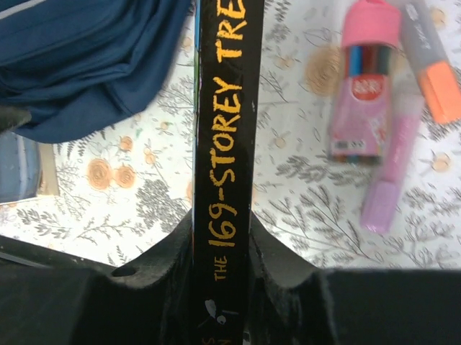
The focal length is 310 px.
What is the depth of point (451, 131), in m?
0.249
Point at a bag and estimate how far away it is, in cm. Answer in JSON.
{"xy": [71, 57], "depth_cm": 32.4}
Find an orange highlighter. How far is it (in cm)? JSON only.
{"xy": [419, 37], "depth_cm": 24.3}
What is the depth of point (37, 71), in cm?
34.7
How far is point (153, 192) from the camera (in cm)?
36.1
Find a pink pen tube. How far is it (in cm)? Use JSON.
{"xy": [383, 193], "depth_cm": 25.4}
